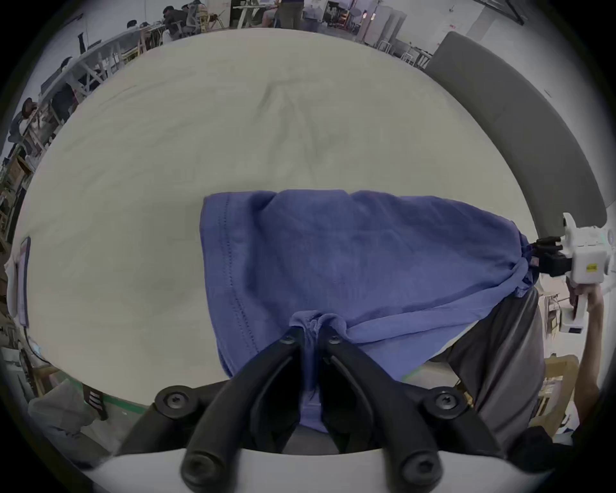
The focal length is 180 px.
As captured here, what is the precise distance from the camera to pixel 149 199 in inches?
5.43

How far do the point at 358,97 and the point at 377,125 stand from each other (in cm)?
8.8

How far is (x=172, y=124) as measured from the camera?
15.2 centimetres

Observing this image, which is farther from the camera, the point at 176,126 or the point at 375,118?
the point at 375,118

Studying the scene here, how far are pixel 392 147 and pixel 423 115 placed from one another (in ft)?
0.80

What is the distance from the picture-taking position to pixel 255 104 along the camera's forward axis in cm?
18.5

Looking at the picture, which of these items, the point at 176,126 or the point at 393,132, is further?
the point at 393,132

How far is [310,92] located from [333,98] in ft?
0.12

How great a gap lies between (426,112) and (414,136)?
20.0 cm

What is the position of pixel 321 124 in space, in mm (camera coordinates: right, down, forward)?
(17, -154, 196)

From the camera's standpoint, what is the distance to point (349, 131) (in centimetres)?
20.1

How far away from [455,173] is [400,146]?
0.417ft

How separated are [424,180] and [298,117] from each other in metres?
0.18

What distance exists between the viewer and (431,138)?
25.3 centimetres

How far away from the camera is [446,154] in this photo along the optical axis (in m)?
0.25

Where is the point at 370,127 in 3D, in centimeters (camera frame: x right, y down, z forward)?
(8.6, -16.7, 21.1)

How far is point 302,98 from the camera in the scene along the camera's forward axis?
0.20 metres

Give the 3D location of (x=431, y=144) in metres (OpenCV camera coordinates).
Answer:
(0.218, -0.183, 0.243)

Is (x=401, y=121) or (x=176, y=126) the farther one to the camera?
(x=401, y=121)

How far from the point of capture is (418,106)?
30.9 cm

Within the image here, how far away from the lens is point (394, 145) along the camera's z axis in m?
0.21
